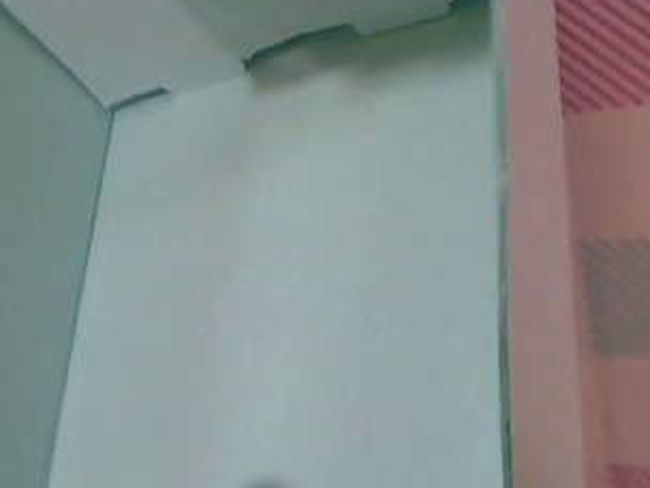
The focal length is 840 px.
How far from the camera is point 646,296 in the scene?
1.874 ft

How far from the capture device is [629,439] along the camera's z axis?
61.3cm

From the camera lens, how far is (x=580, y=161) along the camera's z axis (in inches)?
22.01

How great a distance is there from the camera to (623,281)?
57.4 centimetres

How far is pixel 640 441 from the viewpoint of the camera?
610 millimetres
